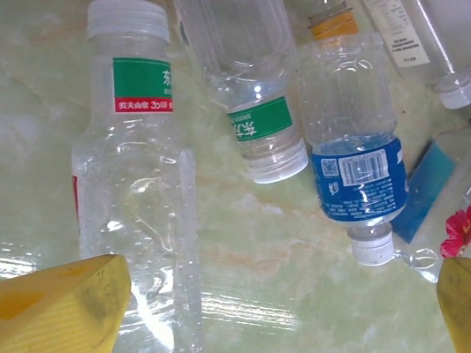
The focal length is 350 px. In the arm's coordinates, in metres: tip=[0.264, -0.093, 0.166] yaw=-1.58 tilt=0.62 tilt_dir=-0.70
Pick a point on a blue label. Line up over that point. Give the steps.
Blue label: pixel (354, 159)
Spot straight below the gripper: (190, 179)
Offset right in the image ≈ 0.092 m
Offset up in the image ≈ 0.016 m
Image right, in the arm's axes = (cos(yaw), sin(yaw)) = (cos(-1.58), sin(-1.58)) = (-0.009, -1.000)
Image up, in the arm's axes = (-sin(yaw), cos(yaw)) = (1.000, -0.009)
Move = offset right * image right + offset up * image up = 0.092 * (-0.009, -1.000) + 0.016 * (1.000, -0.009) = (0.015, -0.092) m
Goal = tip + move = (0.264, -0.093) + (0.015, -0.092) = (0.279, -0.185) m
Length of the move = sqrt(0.015^2 + (-0.092)^2) = 0.093 m
Lined up before moving (within 0.02 m)? 0.093 >= 0.02, so no
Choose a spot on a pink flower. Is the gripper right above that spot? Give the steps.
Pink flower: pixel (458, 234)
Spot straight below the gripper: (190, 179)
Offset right in the image ≈ 0.190 m
Offset up in the image ≈ -0.044 m
Image right, in the arm's axes = (cos(yaw), sin(yaw)) = (cos(-1.58), sin(-1.58)) = (-0.009, -1.000)
Image up, in the arm's axes = (-sin(yaw), cos(yaw)) = (1.000, -0.009)
Move = offset right * image right + offset up * image up = 0.190 * (-0.009, -1.000) + (-0.044) * (1.000, -0.009) = (-0.046, -0.190) m
Goal = tip + move = (0.264, -0.093) + (-0.046, -0.190) = (0.218, -0.283) m
Length of the move = sqrt((-0.046)^2 + (-0.190)^2) = 0.195 m
Lined up (within 0.02 m)? 0.195 >= 0.02, so no
